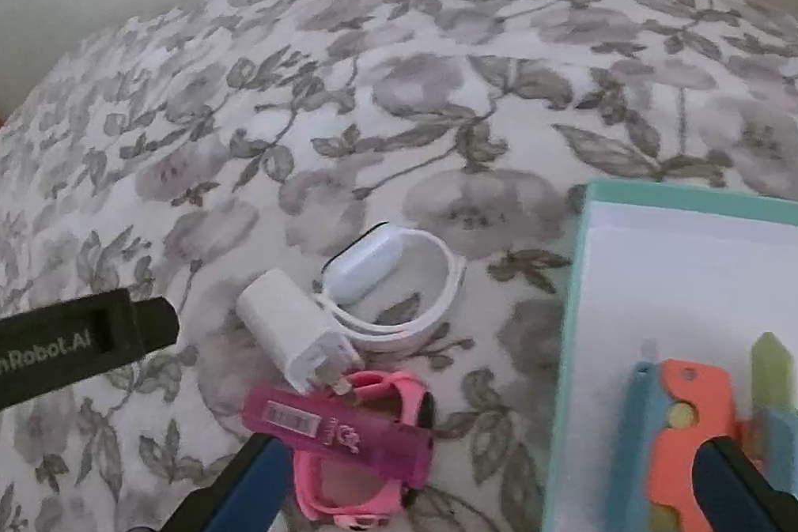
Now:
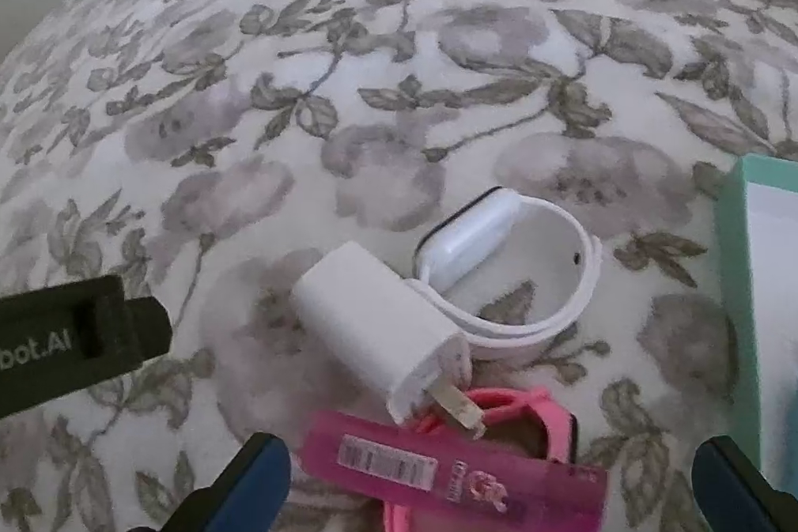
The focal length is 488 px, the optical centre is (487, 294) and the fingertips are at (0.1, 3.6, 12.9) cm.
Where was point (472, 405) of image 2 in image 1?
[343, 379]
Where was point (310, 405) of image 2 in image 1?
[257, 384]
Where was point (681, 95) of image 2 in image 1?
[577, 124]
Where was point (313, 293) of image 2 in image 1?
[247, 303]
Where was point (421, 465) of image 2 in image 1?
[310, 420]
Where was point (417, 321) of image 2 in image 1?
[307, 321]
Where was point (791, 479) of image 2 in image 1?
[616, 456]
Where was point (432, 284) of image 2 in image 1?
[331, 296]
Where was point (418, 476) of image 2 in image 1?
[308, 427]
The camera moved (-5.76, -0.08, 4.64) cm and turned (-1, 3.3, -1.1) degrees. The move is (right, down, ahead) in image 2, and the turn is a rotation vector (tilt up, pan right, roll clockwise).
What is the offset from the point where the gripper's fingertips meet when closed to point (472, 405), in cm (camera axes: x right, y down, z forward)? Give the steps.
In image 1: (343, 379)
Lens distortion: small
Without the rotation = (343, 379) rotated by (1, -3.3, 1.1) degrees = (311, 369)
Parallax in x = 311 - 472 = -161 px
Pixels from centre = 311 - 487 = -176 px
Depth = (focal length * move right - pixels from centre * move ahead) / parallax = (488 * (-5.76) - (-176) * 4.64) / (-161) = (-2810.88 - (-816.64)) / (-161) = -1994.24 / (-161) = 12.4 cm
Right of the camera = (x - centre x) * depth / focal length = (472 - 487) * 12.4 / 488 = -0.4 cm
Down from the camera = (y - centre y) * depth / focal length = (405 - 294) * 12.4 / 488 = 2.8 cm
Offset = (right, down, depth) - fingertips = (-0.4, 2.8, 12.4) - (0.1, 3.6, 12.9) = (-0.5, -0.8, -0.5) cm
If I closed now, would that point be between the fingertips? yes
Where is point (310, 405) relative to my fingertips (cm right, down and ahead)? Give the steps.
In image 1: (257, 384)
Lens distortion: too large to triangulate
Depth ~ 14.7 cm
Right of the camera ~ -5.7 cm
Down from the camera ~ 3.6 cm
Offset = (right, down, depth) - fingertips = (-5.7, 3.6, 14.7) - (0.1, 3.6, 12.9) = (-5.8, 0.0, 1.8) cm
If I closed now, would that point be between the fingertips? no
